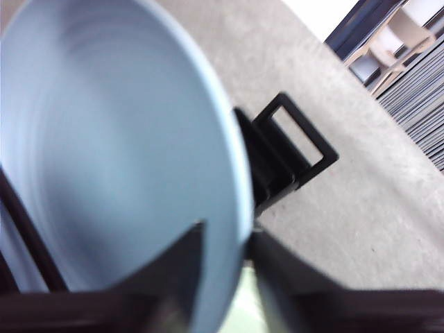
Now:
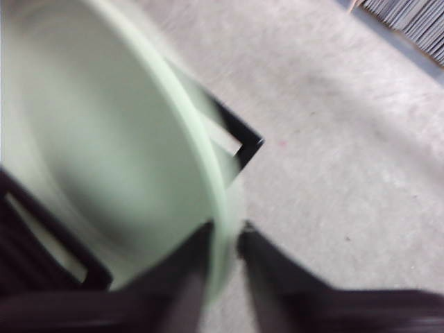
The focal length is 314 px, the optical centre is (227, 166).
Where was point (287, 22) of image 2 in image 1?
[335, 95]
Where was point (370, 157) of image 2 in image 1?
[389, 203]
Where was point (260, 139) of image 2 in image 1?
[336, 155]
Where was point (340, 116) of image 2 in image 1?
[369, 169]
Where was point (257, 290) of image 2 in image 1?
on the gripper
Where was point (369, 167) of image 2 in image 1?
[388, 209]
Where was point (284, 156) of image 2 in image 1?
[332, 182]
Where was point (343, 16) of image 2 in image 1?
[372, 101]
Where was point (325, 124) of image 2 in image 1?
[359, 171]
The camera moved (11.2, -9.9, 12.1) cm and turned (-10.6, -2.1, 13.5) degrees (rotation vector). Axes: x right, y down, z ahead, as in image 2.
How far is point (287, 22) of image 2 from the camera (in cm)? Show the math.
In image 1: (335, 95)
Lens distortion: small
Corrected for the turn = (335, 95) rotated by (10.6, 2.1, -13.5) degrees = (328, 2)
Shift in x = 328 - 287 = 41 px
Pixels from centre = 328 - 227 = 101 px
Depth = (focal length * move right - pixels from centre * move ahead) / shift = (314 * 11.2 - 101 * 12.1) / 41 = (3516.8 - 1222.1) / 41 = 2294.7 / 41 = 56.0 cm
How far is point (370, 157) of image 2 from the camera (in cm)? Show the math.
In image 1: (389, 203)
Lens distortion: small
Corrected for the turn = (389, 203) rotated by (10.6, 2.1, -13.5) degrees = (402, 104)
Shift in y = 104 - 157 = -53 px
Pixels from centre = 104 - 166 = -62 px
Depth = (focal length * move down - pixels from centre * move ahead) / shift = (314 * (-9.9) - (-62) * 12.1) / (-53) = (-3108.6 - (-750.2)) / (-53) = -2358.4 / (-53) = 44.5 cm
